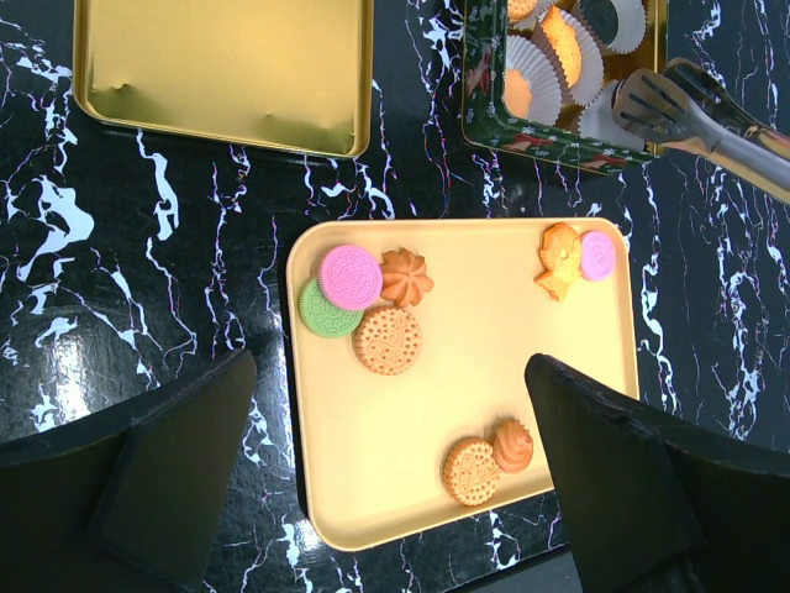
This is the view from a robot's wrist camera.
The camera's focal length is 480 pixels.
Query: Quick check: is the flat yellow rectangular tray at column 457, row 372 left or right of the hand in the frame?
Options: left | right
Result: right
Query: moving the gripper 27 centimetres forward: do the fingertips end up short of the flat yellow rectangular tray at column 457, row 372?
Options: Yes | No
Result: No
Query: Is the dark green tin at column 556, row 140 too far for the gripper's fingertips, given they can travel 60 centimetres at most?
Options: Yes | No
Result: No
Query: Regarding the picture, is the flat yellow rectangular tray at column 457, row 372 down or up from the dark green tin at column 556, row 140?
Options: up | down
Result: down
